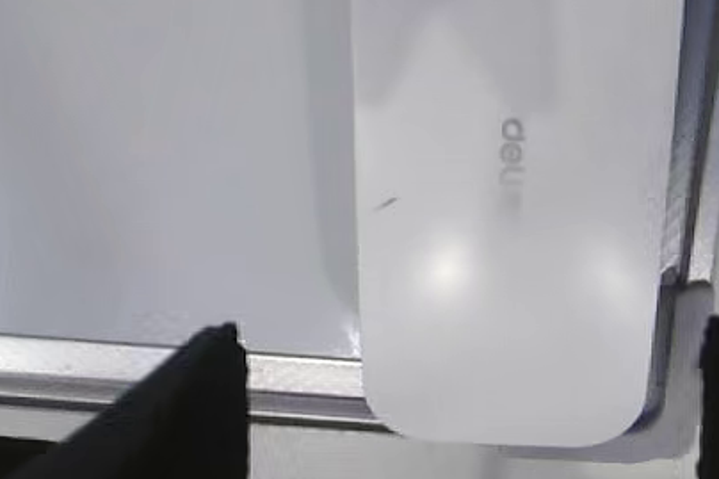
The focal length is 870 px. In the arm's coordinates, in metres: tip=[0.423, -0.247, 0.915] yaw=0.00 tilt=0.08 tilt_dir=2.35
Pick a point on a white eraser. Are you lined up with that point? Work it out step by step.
White eraser: at (508, 136)
Spot straight below the gripper: (479, 225)
Gap right in the image ≈ 0.005 m
Gap up in the image ≈ 0.018 m
Image right, in the arm's axes = (cos(yaw), sin(yaw)) = (cos(0.00), sin(0.00)) = (1.000, 0.000)
Image up, in the arm's axes = (-sin(yaw), cos(yaw)) = (0.000, 1.000)
Move = gap right × image right + gap up × image up = 0.005 × (1.000, 0.000) + 0.018 × (0.000, 1.000) = (0.005, 0.018) m
Goal = tip + move = (0.423, -0.247) + (0.005, 0.018) = (0.428, -0.229) m
Length of the move = √(0.005² + 0.018²) = 0.019 m
Lined up (within 0.02 m)? 0.019 < 0.02, so yes
